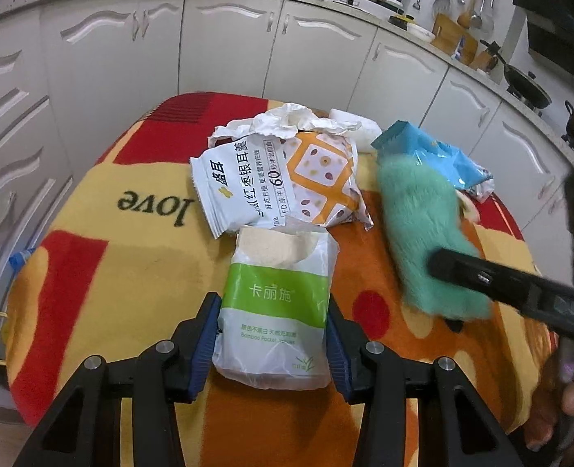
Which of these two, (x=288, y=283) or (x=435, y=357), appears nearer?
(x=288, y=283)

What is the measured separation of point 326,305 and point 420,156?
0.178 meters

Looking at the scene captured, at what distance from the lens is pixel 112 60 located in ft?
1.452

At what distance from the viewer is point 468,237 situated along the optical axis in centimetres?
22.3

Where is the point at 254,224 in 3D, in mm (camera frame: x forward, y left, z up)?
(158, 20, 6)

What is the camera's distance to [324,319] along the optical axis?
10.0 cm

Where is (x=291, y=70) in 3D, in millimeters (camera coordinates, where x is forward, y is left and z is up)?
(1056, -36, 805)

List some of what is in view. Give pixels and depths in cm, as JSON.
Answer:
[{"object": "fluffy green cloth", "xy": [424, 234], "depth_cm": 14.3}]

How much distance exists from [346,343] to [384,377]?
0.069 feet

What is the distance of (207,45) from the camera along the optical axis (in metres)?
0.913

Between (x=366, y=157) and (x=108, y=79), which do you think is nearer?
(x=366, y=157)

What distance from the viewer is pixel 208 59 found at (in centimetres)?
97.6

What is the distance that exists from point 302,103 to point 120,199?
126.8 cm

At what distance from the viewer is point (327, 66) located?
3.402 ft

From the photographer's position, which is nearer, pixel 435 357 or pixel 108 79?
pixel 435 357

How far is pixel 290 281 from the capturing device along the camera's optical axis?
106mm

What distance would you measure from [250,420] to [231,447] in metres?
0.017

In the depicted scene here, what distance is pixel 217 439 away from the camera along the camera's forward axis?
8.2 cm
